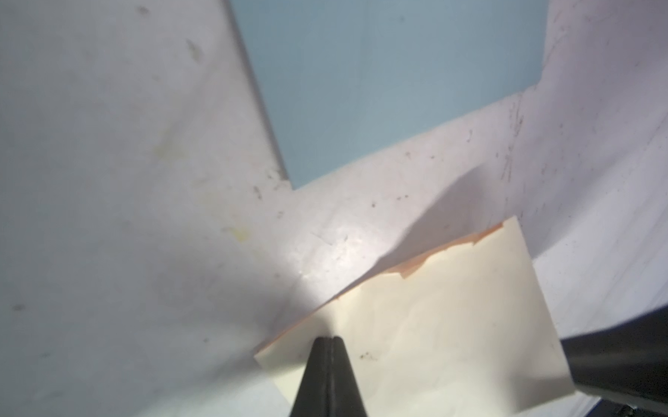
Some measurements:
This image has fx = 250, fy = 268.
Q: What is the true 3D distance from the surface at (433, 333) to the surface at (443, 245)?
A: About 34 mm
Q: the depth at the surface at (433, 333)?
A: About 102 mm
Q: From this vantage point, how far off is the surface at (443, 245)?
A: About 98 mm
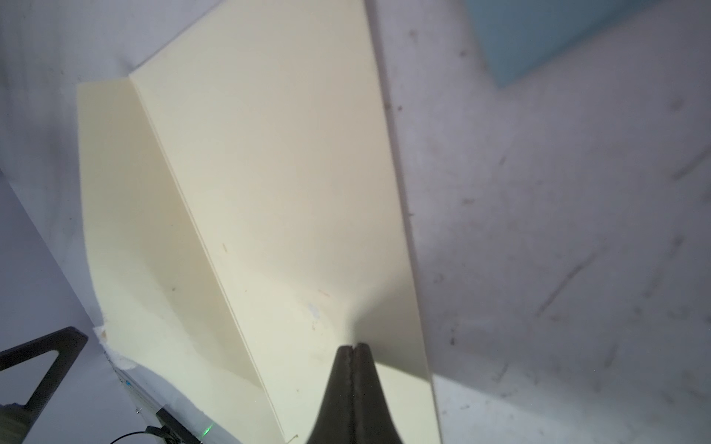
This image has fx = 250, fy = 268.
Q: What is the true 3D distance from the surface at (402, 216) to the surface at (320, 152)?
A: About 30 mm
Q: the depth at the surface at (323, 50)?
A: About 61 mm
Q: From this vantage point, how far off is the surface at (420, 262)?
A: About 76 mm
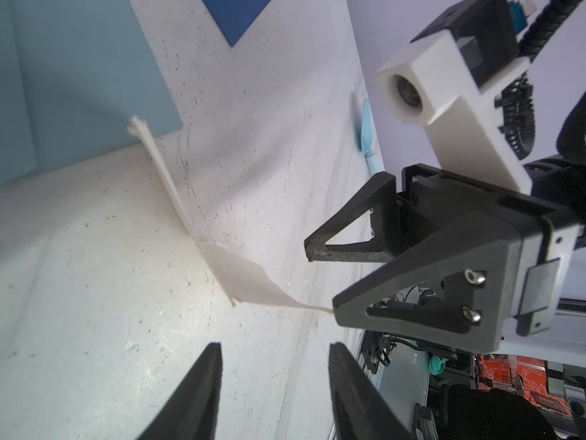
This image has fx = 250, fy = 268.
Q: What is the true 3D distance from the surface at (285, 56) to the surface at (106, 56)?
A: About 206 mm
Q: the depth at the surface at (106, 56)?
A: About 144 mm
Q: From this vantage point, how far off is the surface at (285, 56)?
A: About 297 mm
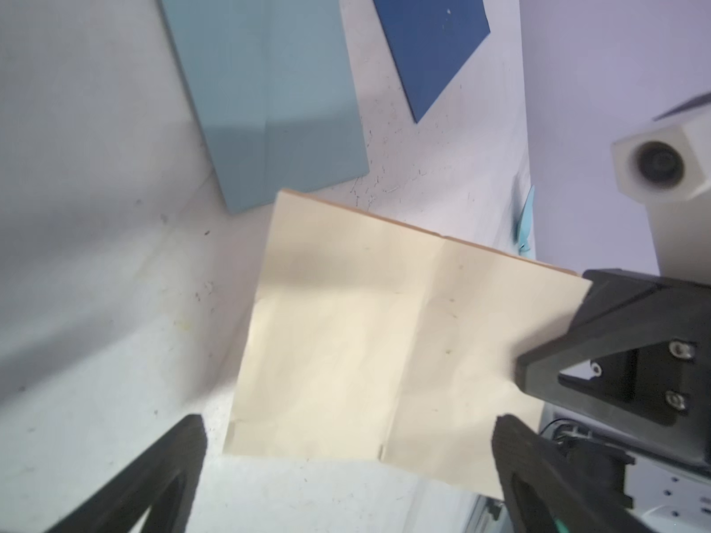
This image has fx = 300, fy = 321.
Q: What is the true 3D distance from the surface at (383, 501) to the surface at (665, 324)?
A: About 223 mm
Q: the depth at the surface at (201, 433)?
A: About 95 mm
Q: From this vantage point, how far off is the surface at (383, 501)?
A: About 245 mm
